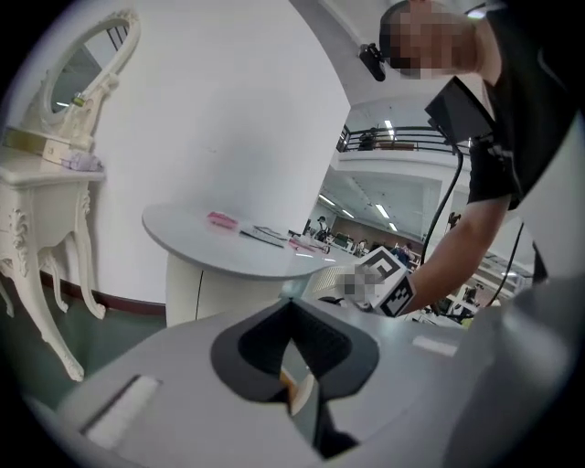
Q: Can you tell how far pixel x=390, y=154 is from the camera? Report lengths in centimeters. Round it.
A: 201 cm
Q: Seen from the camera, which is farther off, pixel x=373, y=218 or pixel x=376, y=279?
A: Pixel x=373, y=218
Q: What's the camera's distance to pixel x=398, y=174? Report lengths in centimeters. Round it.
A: 198 cm
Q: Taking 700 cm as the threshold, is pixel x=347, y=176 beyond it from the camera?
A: No
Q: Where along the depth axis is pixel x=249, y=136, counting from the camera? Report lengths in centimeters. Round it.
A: 65 cm
